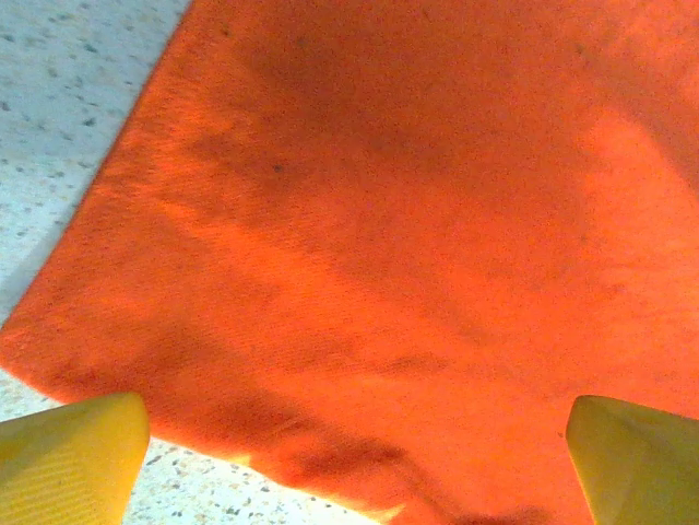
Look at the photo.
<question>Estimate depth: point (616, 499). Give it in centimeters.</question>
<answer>7.8 cm</answer>
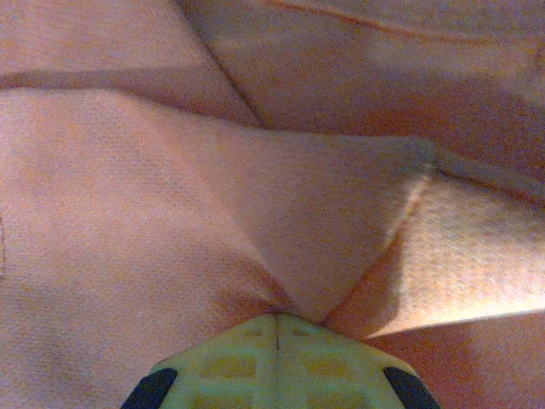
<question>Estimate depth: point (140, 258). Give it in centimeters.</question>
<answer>9.8 cm</answer>
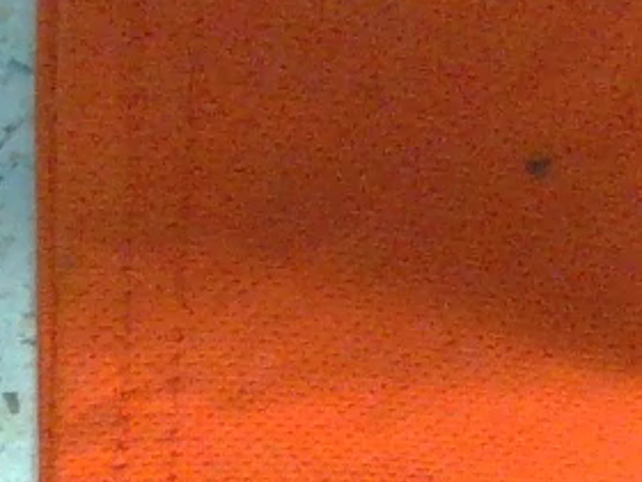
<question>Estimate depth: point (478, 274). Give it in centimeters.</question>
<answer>10.7 cm</answer>
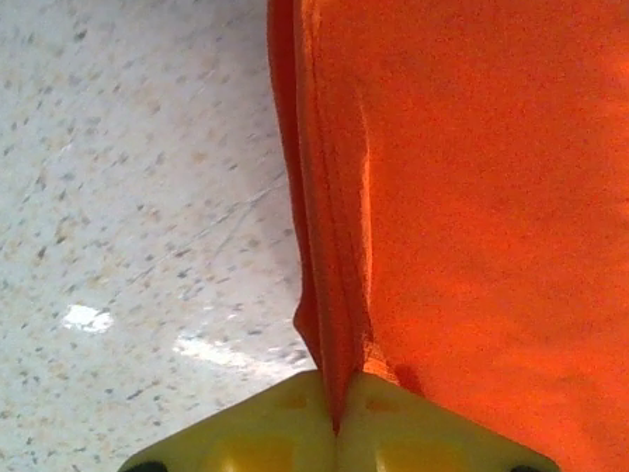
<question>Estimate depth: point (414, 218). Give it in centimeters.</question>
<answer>21.7 cm</answer>
